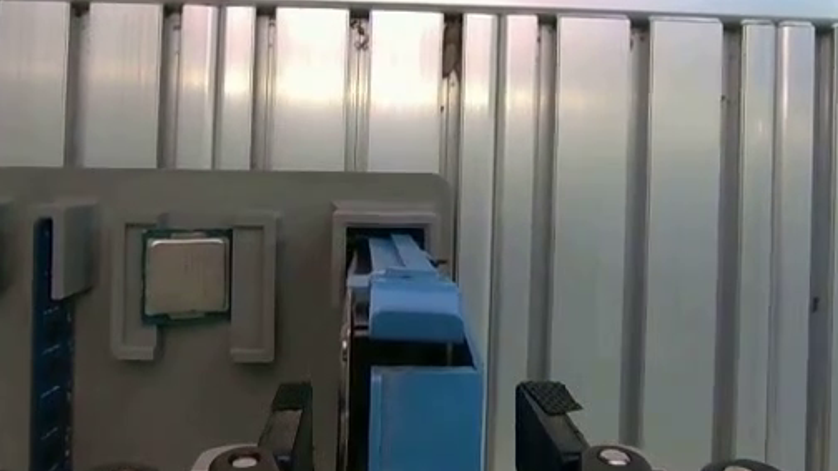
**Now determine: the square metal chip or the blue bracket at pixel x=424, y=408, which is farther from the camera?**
The square metal chip

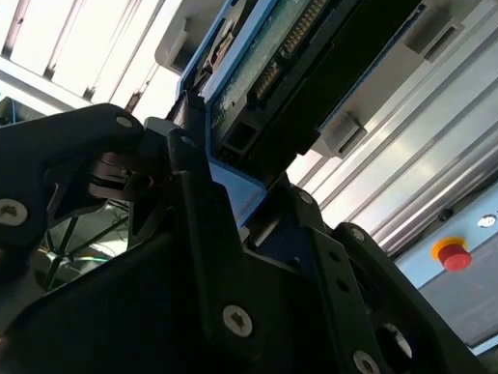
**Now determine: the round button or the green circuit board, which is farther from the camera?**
The round button

